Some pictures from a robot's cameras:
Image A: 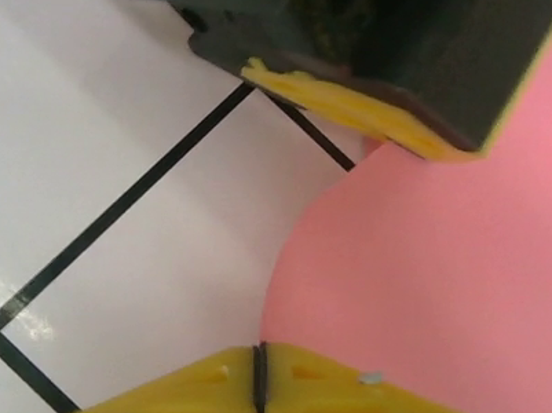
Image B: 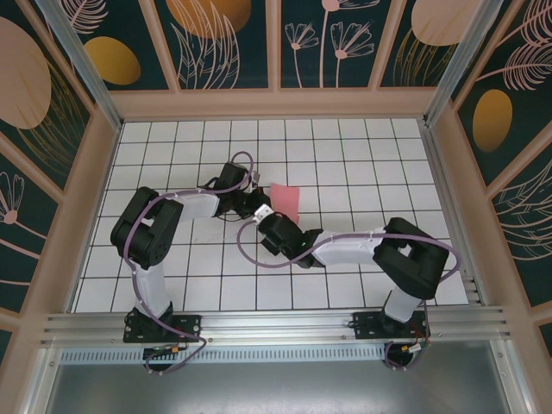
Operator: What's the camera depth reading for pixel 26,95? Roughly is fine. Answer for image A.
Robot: Its depth is about 14 centimetres.
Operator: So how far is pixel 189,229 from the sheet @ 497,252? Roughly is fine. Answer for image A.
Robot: Roughly 9 centimetres in a straight line.
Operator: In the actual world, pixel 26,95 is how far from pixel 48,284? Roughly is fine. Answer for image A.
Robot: I'd say 5 centimetres.
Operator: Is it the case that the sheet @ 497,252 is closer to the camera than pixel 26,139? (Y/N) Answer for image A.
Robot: N
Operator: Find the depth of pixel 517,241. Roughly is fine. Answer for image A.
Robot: Close to 16 centimetres.
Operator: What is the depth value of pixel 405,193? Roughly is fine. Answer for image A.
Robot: 15 centimetres from the camera.
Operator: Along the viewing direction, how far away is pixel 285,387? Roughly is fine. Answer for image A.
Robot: Estimated at 8 centimetres.
